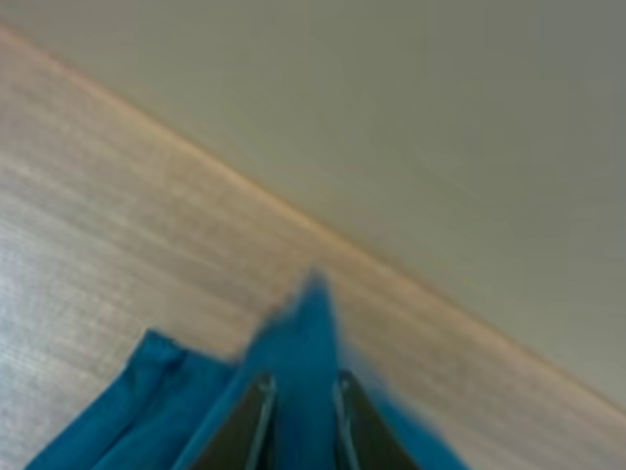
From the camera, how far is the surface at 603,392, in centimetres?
40.6 cm.
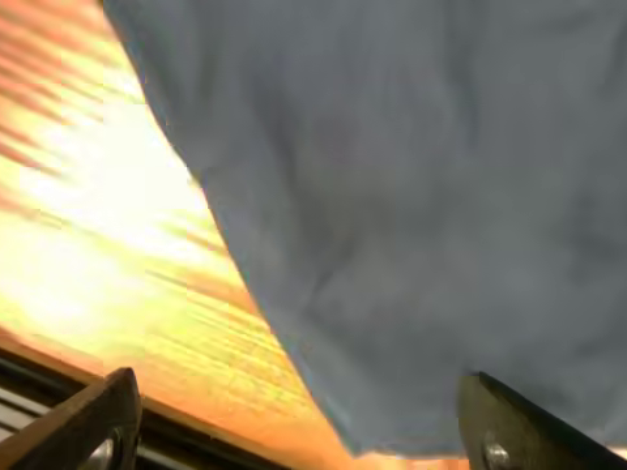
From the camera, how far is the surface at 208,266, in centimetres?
16.7 cm.
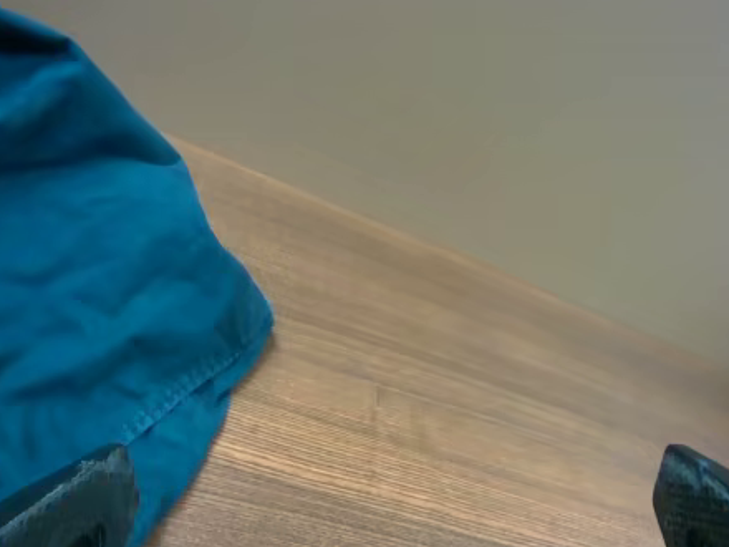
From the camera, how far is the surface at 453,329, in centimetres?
50.0 cm.
